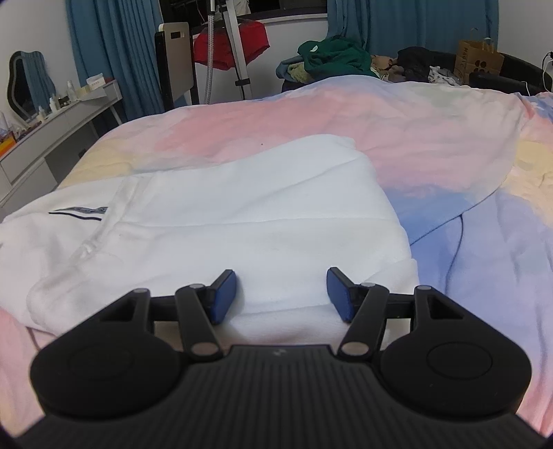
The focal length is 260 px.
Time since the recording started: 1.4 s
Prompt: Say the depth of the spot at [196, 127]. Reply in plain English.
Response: About 49.3 cm from the camera.

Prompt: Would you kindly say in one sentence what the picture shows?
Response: The picture shows a black gripper in front of a rumpled white cloth on a bed in a room with blue curtains.

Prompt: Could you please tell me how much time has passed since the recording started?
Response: 1.4 s have passed since the recording started.

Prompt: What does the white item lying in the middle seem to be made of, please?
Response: It seems to be made of soft fabric.

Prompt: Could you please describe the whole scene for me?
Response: A white cloth lies loosely spread on a bed covered with a pastel pink, blue and cream bedspread, with black gripper fingers in the foreground. Behind the bed there are blue curtains, a tripod-like stand and some piled fabrics. A light-coloured piece of furniture with drawers and a mirror stands on the left.

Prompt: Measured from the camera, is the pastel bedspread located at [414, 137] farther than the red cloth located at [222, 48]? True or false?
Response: false

